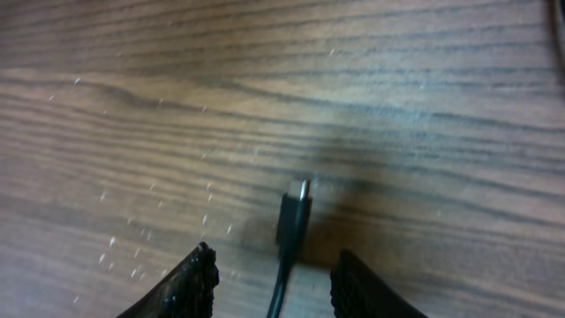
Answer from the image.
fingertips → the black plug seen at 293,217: 0.03 metres
